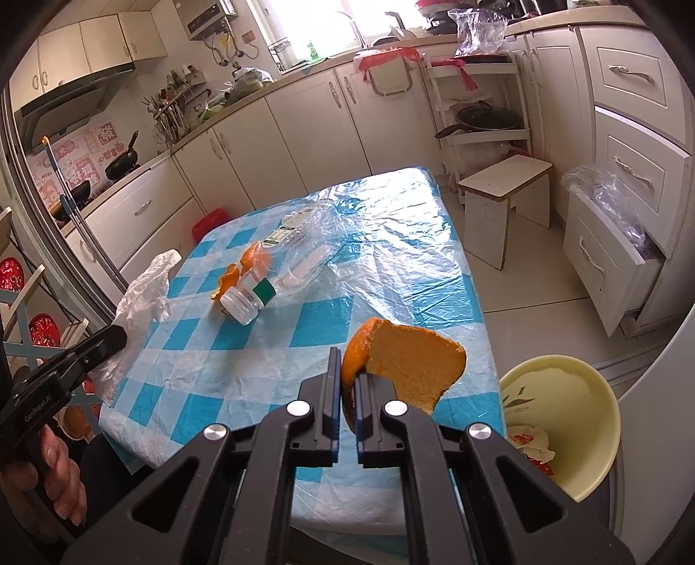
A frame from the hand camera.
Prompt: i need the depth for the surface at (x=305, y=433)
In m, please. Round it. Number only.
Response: 0.07

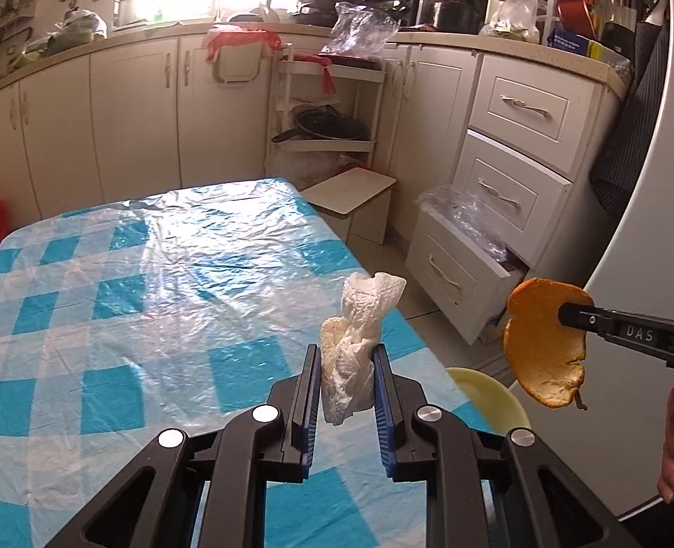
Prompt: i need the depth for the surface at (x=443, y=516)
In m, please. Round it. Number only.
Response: 0.04

